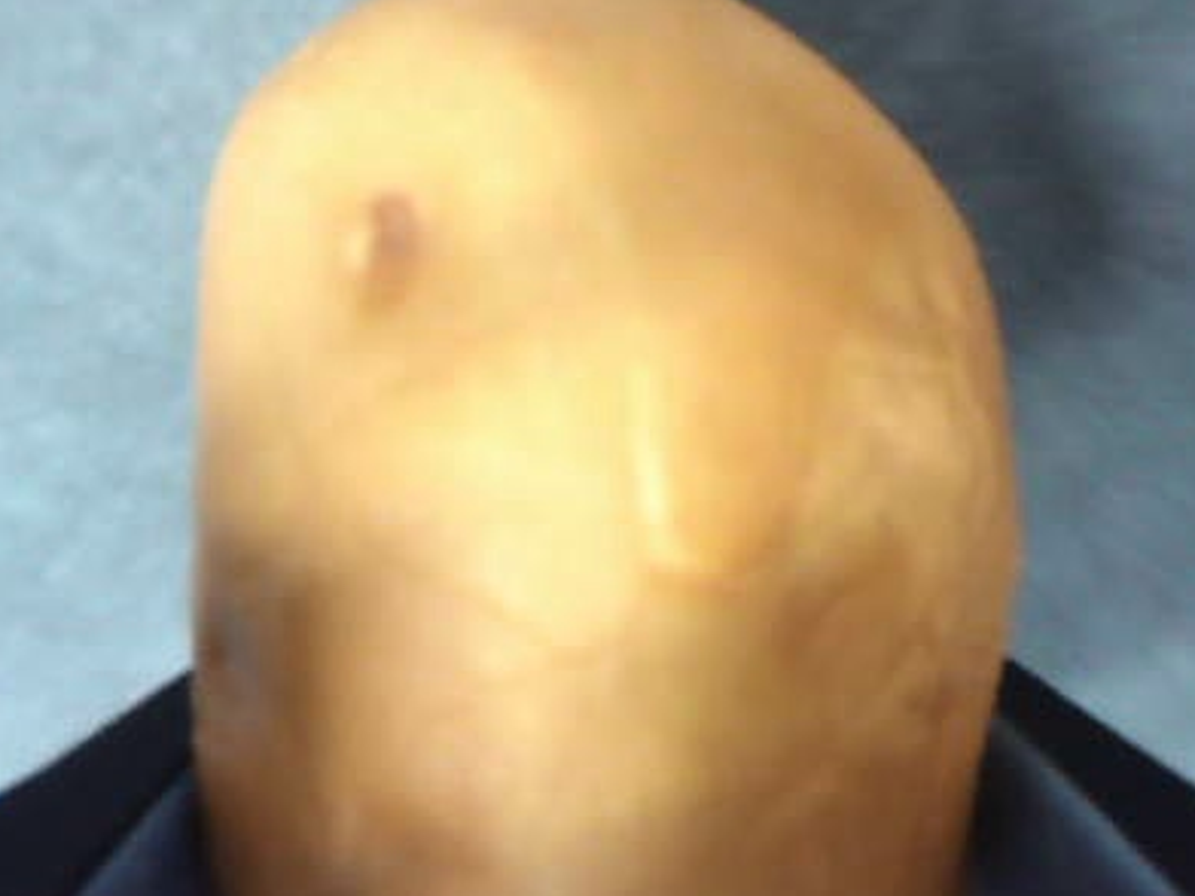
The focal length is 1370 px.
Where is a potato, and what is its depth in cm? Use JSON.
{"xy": [605, 531], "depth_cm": 7.1}
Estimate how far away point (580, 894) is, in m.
0.072
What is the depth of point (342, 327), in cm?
7.8
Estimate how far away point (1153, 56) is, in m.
0.128
